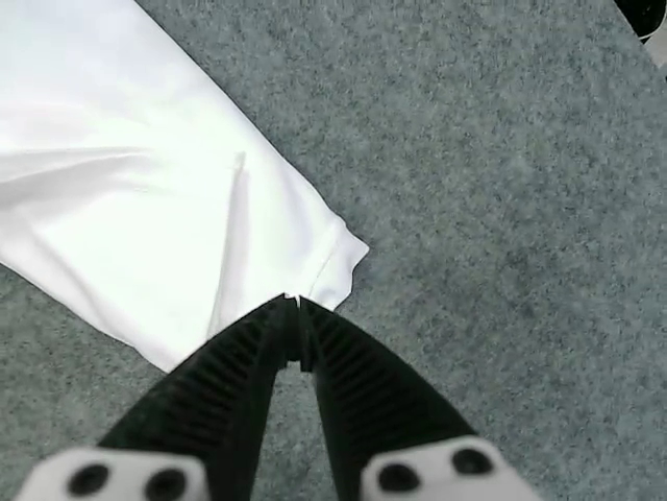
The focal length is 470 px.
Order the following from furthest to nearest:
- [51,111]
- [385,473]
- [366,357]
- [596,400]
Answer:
[596,400] → [51,111] → [366,357] → [385,473]

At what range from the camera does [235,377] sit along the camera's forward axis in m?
0.098

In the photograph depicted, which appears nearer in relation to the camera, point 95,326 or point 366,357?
point 366,357

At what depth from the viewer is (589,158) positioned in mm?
277

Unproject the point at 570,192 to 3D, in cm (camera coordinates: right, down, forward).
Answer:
(14.2, -3.0, 27.7)

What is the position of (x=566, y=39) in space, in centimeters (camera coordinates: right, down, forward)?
(13.4, -11.5, 26.7)

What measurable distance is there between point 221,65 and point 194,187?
0.061 metres

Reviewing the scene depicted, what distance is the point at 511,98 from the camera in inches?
10.42

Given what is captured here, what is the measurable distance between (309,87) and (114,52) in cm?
9.4

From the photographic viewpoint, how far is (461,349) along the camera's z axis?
10.74 inches

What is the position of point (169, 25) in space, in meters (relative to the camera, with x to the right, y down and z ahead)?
(-0.076, -0.104, 0.228)

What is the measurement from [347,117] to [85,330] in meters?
0.169

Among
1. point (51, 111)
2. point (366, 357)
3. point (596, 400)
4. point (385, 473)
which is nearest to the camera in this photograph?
point (385, 473)

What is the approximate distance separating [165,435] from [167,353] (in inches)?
6.37

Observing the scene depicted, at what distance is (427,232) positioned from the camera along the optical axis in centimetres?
26.2

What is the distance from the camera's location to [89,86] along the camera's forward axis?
224 millimetres

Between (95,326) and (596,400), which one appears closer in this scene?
(95,326)

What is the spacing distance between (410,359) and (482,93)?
15.3cm

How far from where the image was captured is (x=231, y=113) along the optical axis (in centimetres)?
23.6

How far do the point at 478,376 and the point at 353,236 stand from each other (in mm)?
113

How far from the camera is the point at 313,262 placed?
0.244 m

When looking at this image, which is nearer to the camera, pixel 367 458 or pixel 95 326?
pixel 367 458

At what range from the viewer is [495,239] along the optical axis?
0.887ft
